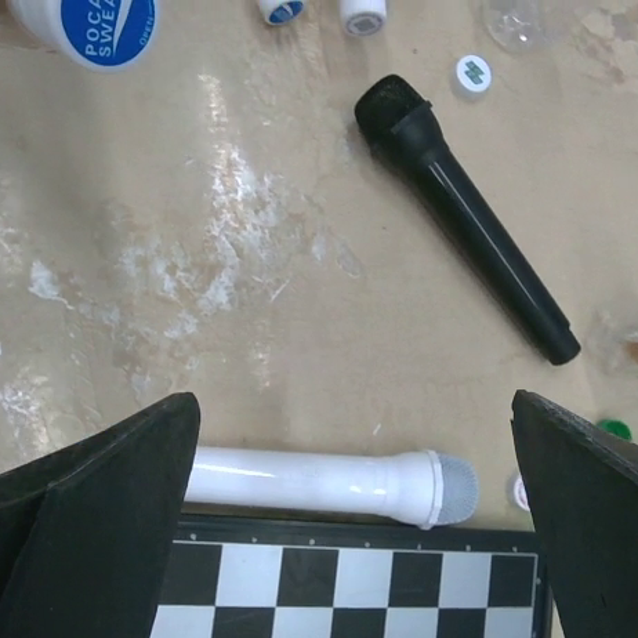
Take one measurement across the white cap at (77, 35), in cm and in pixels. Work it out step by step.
True span ≈ 2.8 cm
Edge pixels: (35, 35), (153, 35)
Apparent span = 153 − 35 = 118 px
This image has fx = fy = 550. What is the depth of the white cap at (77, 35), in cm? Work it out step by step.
Distance from the camera = focal length × true span / apparent span = 550 × 2.8 / 118 = 13.1 cm
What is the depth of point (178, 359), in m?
0.337
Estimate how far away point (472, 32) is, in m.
0.415
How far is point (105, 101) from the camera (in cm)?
33.6
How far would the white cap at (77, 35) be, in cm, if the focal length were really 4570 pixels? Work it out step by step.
Distance from the camera = focal length × true span / apparent span = 4570 × 2.8 / 118 = 108.4 cm
